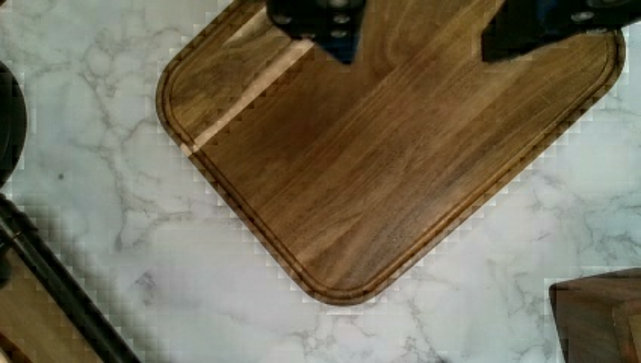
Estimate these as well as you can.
> Between the handle seen at [53, 291] and the point at [20, 186], which is further from where the shot was taken?
point at [20, 186]
> Length of the straight line joining the point at [20, 186] and the tray seen at [378, 165], in m? Just the number.
0.376
> Between the point at [159, 297] and the point at [458, 300], what's the distance, in m? Just the number.
0.296
